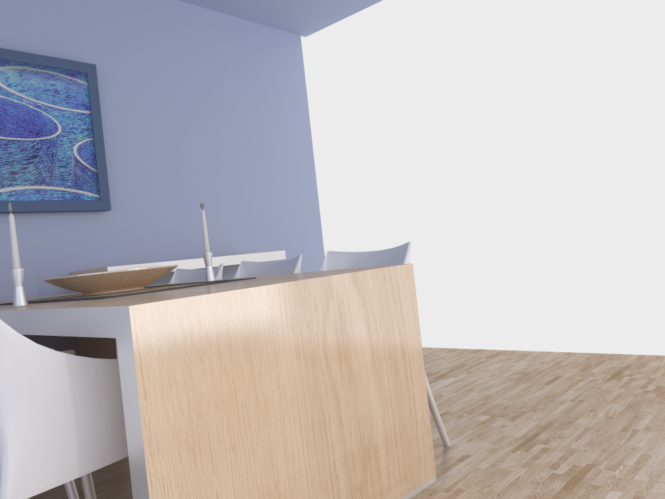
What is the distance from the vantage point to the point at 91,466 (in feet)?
4.05

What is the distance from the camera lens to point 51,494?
7.06 ft

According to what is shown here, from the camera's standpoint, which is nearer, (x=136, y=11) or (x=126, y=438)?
(x=126, y=438)

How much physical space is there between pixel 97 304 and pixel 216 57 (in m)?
3.34

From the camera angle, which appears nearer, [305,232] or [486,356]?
[486,356]

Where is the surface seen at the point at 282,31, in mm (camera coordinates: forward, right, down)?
(4850, -424, -1835)

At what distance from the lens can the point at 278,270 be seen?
9.08ft

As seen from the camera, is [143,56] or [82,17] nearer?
[82,17]

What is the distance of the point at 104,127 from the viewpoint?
3.62 metres

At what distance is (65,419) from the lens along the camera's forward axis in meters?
1.20

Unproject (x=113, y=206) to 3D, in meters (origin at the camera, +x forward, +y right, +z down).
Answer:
(3.62, -1.38, -0.27)

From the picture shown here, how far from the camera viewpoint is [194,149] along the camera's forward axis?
13.5ft

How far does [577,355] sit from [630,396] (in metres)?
0.94

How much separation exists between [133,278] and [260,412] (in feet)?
3.13

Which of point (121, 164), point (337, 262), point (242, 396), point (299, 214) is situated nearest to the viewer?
point (242, 396)

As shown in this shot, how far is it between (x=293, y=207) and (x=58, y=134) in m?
1.94

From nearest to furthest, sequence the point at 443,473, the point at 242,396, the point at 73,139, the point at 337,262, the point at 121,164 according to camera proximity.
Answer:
the point at 242,396 → the point at 443,473 → the point at 337,262 → the point at 73,139 → the point at 121,164

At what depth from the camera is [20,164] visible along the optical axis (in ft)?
10.4

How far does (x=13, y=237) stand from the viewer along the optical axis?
1.91 m

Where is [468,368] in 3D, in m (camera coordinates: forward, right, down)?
(3.48, 0.82, 0.72)

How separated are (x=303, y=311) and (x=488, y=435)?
1171mm

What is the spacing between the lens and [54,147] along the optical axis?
10.9ft

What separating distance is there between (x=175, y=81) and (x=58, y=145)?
1029mm
